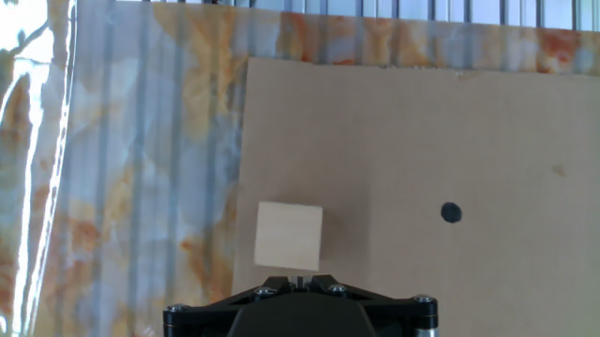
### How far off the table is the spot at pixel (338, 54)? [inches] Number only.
0

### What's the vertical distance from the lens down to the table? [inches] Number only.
18

